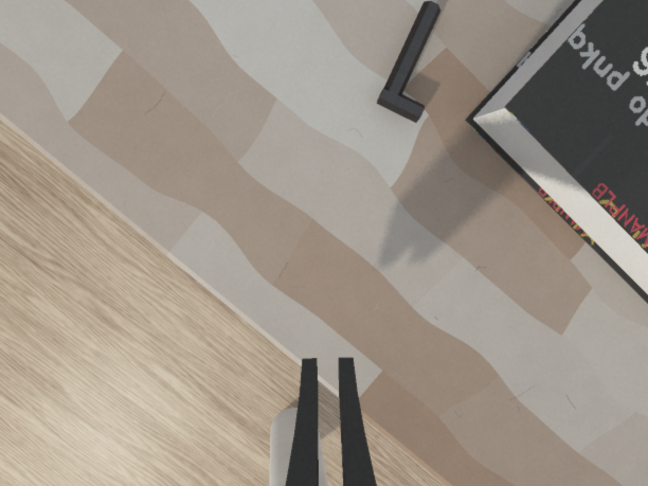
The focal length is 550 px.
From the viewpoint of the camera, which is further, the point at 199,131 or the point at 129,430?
the point at 129,430

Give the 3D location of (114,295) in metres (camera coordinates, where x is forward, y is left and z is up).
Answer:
(0.968, 0.372, -0.094)

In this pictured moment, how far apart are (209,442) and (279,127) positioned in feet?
3.118

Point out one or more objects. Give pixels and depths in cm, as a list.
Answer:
- hex key (408, 64): 17.3 cm

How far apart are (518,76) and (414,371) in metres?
0.103

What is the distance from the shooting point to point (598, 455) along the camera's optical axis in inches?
7.85

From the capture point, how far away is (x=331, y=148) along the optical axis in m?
0.179

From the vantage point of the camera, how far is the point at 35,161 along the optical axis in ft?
3.056

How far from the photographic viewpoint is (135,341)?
3.215 ft

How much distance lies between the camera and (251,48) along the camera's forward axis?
17.3cm

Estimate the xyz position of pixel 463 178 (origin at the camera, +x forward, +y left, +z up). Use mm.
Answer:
(184, -47, 22)

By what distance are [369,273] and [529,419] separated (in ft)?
0.261

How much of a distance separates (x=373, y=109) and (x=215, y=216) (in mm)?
62

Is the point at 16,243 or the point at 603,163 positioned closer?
the point at 603,163

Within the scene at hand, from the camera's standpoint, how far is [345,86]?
177 mm

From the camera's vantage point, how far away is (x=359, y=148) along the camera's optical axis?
7.07 inches

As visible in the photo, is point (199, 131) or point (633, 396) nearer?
point (199, 131)

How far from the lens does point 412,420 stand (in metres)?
0.192
